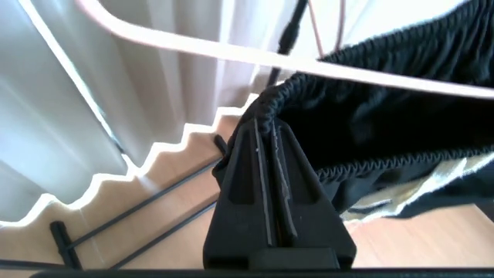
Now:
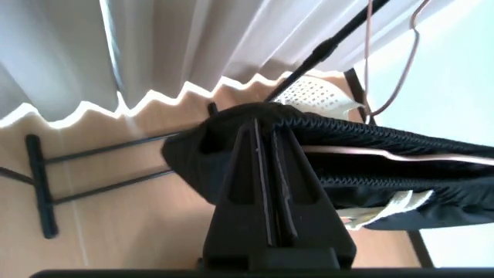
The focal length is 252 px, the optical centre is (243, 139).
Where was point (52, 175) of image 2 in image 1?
[83, 255]
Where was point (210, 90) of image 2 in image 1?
[210, 124]
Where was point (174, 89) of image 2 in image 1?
[175, 135]
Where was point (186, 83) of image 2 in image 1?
[185, 125]
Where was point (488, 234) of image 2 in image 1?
out of view
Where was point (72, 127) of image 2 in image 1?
[91, 203]
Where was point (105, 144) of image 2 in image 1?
[126, 208]
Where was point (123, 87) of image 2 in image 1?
[124, 148]
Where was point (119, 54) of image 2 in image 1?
[106, 116]
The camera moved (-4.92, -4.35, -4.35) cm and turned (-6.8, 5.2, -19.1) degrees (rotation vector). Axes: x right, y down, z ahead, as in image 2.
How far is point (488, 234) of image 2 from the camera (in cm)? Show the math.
Same point in image 1: out of view, so can't triangulate
Depth by eye: about 120.9 cm
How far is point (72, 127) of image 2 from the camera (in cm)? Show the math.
Same point in image 1: (91, 203)
Lens distortion: small
Without the rotation = (91, 203) rotated by (6.8, -5.2, 19.1) degrees = (52, 116)
Parallax in x = 52 - 72 = -20 px
Pixels from centre = 52 - 243 = -191 px
Depth = (focal length * move right - pixels from centre * move ahead) / parallax = (252 * (-4.92) - (-191) * (-4.35)) / (-20) = (-1239.84 - 830.85) / (-20) = -2070.69 / (-20) = 103.5 cm
